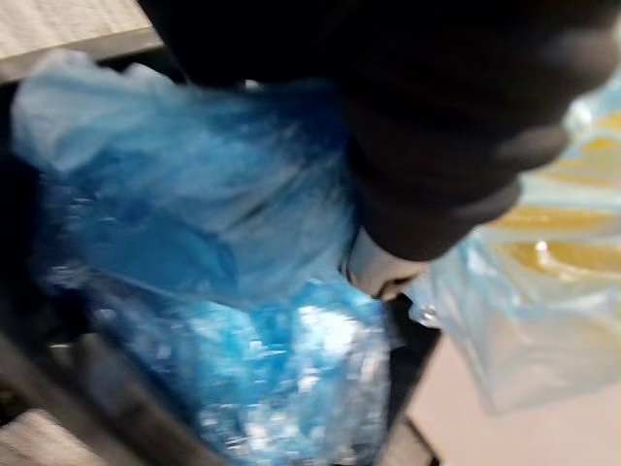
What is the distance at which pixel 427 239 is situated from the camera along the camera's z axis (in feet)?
0.282

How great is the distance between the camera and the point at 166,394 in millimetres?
156

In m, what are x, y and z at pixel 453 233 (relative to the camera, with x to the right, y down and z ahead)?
(0.036, -0.003, 0.080)

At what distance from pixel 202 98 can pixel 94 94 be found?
0.137ft

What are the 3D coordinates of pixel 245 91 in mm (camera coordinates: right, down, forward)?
(-21, -42, 82)

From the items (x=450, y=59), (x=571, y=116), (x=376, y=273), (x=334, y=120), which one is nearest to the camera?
(x=450, y=59)

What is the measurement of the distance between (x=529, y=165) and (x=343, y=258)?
63mm

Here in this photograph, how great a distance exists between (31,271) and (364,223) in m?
0.149

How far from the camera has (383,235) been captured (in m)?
0.091

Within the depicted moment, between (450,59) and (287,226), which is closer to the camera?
(450,59)

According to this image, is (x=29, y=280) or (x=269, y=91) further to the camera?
(x=29, y=280)

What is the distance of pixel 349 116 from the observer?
6.4cm

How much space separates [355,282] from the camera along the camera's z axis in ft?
0.392

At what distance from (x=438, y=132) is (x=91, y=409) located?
7.31 inches

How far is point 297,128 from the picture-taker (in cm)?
7.7

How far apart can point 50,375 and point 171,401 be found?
0.056 metres

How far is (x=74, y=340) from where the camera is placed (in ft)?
0.429

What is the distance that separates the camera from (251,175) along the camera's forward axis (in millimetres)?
83

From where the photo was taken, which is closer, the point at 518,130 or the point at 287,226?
the point at 518,130

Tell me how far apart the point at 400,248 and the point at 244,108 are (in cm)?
6.2

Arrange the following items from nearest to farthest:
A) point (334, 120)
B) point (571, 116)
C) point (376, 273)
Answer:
point (334, 120)
point (376, 273)
point (571, 116)

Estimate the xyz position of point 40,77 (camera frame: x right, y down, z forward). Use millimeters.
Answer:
(-87, -51, 88)

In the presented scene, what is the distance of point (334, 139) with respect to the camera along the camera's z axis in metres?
0.079
